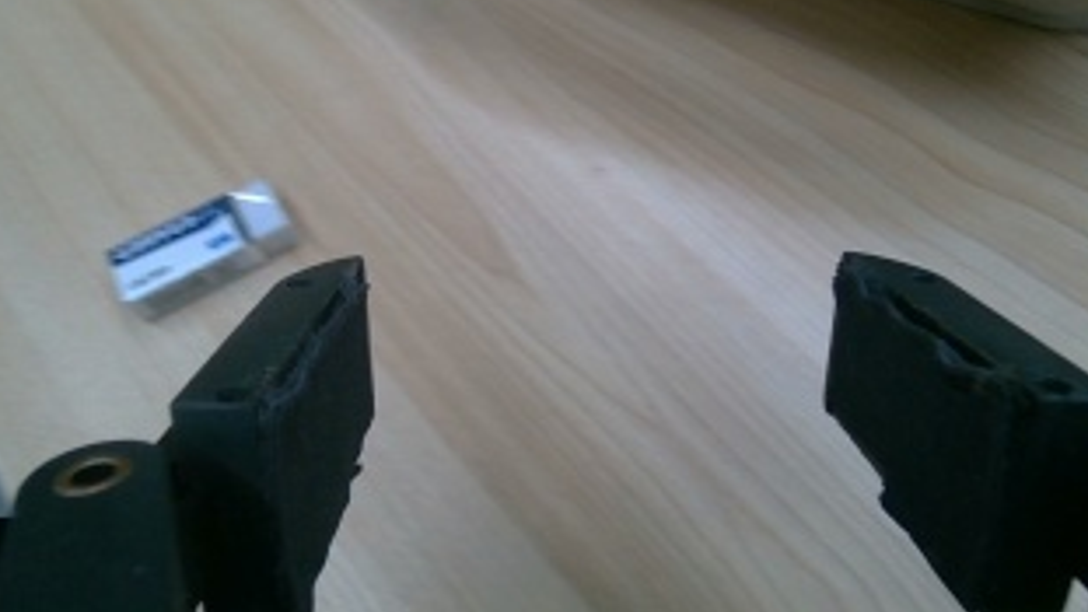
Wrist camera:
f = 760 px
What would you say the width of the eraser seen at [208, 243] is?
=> Probably around 2.0 centimetres.
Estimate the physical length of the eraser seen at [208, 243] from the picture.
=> Around 4.4 centimetres long.
